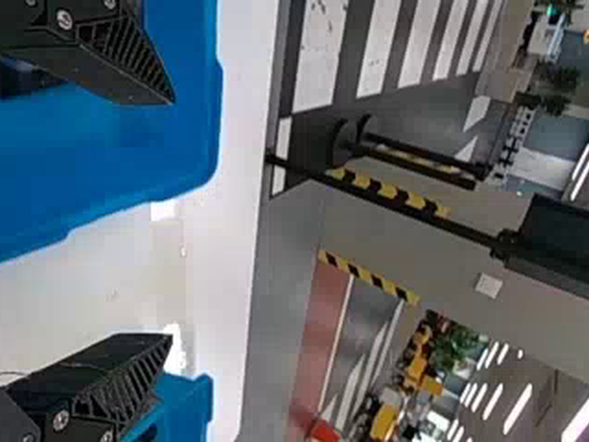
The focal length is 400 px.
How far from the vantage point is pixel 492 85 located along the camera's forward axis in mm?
6066

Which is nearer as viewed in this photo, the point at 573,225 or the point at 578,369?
the point at 573,225

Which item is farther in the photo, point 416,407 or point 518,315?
point 416,407

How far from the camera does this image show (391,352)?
26.412ft

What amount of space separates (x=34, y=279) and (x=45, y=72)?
196mm

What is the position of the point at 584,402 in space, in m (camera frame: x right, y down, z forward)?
(3.132, 1.965, 4.082)

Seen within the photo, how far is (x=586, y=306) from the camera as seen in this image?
2028 mm

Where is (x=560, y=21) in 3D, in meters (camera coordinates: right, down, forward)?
(5.076, -3.822, 7.212)

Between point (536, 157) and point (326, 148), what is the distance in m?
9.784

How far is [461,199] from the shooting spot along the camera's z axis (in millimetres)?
2489

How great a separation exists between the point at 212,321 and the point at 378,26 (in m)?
2.332

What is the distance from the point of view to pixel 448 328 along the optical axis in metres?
9.576

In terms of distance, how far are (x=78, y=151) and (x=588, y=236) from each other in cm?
160.4

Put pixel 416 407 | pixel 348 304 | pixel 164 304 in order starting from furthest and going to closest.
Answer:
pixel 416 407
pixel 348 304
pixel 164 304

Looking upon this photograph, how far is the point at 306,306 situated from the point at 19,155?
3.050 meters

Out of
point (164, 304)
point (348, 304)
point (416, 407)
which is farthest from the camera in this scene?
point (416, 407)

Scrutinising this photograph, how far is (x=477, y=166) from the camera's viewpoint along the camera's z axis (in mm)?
2450

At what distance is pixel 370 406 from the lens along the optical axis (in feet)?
25.963

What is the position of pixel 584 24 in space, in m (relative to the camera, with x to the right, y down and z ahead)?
(6.114, -4.146, 7.937)

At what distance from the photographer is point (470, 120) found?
6.452 m

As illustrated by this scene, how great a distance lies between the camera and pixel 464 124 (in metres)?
6.115

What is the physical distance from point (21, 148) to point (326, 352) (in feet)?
13.865

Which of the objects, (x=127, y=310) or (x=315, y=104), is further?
(x=315, y=104)
